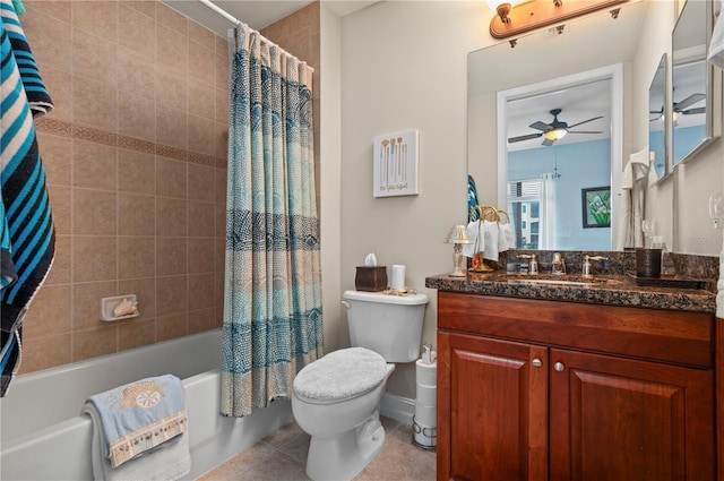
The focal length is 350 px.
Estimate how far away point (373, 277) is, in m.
2.045
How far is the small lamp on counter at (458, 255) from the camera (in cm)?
168.8
